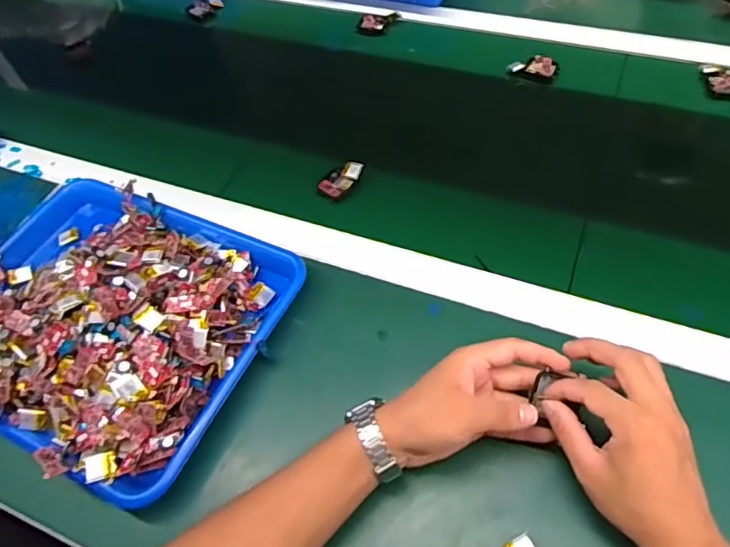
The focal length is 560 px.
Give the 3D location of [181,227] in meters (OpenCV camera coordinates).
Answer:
(-0.191, -0.052, 0.613)

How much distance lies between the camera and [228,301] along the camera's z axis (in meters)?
0.549

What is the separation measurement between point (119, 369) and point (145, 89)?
56.2 centimetres

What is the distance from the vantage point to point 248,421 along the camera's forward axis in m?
0.521

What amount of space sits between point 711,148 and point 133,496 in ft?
3.345

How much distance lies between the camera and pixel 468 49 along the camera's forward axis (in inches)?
35.45

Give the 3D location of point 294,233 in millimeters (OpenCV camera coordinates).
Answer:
(-89, -56, 744)

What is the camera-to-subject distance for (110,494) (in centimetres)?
47.9

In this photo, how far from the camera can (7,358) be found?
53.4 cm

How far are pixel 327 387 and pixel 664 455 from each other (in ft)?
0.917

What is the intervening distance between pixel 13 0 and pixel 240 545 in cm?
136.6

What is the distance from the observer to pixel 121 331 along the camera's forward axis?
0.525m

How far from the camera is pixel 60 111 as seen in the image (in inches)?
34.08

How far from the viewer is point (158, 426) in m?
0.500

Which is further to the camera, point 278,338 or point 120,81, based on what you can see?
point 120,81

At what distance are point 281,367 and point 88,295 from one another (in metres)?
0.184

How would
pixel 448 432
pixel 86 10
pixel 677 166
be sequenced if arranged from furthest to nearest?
1. pixel 86 10
2. pixel 677 166
3. pixel 448 432

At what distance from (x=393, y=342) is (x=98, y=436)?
251mm

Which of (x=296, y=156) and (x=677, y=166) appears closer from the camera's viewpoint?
(x=296, y=156)

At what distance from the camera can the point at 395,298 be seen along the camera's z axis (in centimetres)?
54.2

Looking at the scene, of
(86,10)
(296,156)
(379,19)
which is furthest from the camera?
(86,10)

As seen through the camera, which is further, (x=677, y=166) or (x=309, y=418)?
(x=677, y=166)

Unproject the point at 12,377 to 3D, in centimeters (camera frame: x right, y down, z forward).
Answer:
(-29.5, 8.4, 52.2)
